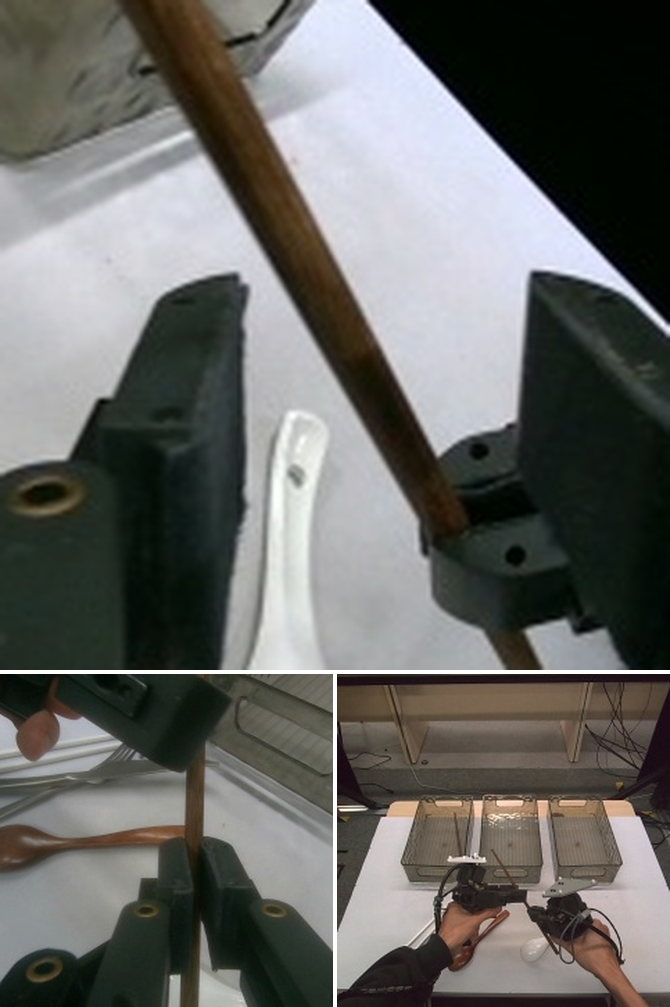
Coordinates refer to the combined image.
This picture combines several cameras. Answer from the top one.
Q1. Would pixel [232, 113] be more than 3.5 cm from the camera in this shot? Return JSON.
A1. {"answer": true}

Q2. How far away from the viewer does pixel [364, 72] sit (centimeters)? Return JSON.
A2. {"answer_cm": 43.0}

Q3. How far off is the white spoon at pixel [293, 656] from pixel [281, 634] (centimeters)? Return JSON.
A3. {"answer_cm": 0.6}

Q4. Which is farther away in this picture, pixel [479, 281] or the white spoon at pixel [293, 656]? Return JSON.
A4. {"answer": "pixel [479, 281]"}

